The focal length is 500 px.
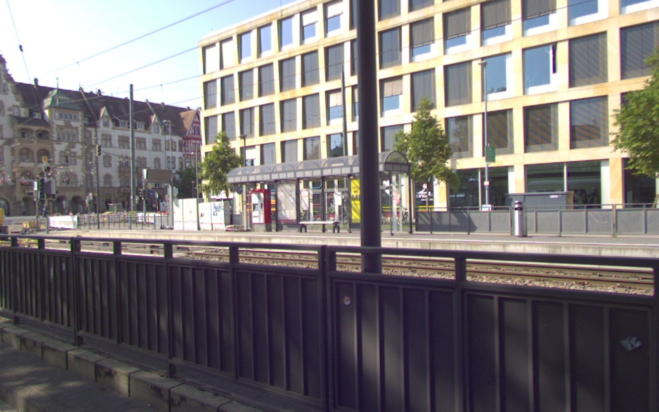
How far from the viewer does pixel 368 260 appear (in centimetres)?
1404

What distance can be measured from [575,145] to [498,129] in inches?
190

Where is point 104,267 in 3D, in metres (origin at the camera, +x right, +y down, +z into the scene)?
(-4.42, 1.17, 9.53)

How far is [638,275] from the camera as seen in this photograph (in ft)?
34.1

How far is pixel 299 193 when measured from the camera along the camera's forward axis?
73.4ft

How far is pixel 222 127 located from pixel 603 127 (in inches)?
1365

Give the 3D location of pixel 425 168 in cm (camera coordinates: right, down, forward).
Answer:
(579, -219, 3112)

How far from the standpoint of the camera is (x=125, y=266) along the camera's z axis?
9.52 meters

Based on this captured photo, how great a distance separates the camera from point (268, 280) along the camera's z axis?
722 cm

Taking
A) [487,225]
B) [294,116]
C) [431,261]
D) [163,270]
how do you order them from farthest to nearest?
[294,116] → [487,225] → [431,261] → [163,270]

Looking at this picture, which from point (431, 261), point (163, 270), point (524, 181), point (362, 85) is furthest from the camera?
point (524, 181)

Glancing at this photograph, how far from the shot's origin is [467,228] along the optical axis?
703 inches

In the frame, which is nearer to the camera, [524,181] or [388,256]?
[388,256]

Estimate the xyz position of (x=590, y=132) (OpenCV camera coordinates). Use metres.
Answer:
(15.85, -4.37, 32.19)

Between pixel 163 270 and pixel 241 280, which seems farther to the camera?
pixel 163 270

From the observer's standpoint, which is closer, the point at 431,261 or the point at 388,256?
the point at 431,261

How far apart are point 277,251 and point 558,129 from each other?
79.2 feet

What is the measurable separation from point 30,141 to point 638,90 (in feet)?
254

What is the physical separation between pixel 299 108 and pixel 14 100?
54.6 meters

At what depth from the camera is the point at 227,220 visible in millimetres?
25130

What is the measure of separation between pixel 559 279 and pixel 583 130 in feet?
85.0

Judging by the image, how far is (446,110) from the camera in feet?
122

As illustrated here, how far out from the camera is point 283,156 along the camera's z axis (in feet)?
155
